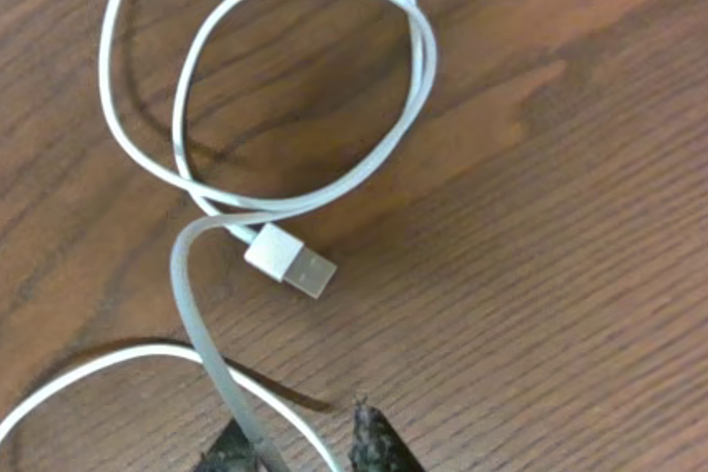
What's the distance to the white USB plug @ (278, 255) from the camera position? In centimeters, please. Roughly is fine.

17

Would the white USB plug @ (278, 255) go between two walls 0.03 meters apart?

Yes.

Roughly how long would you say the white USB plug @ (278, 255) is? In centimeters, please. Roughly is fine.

3

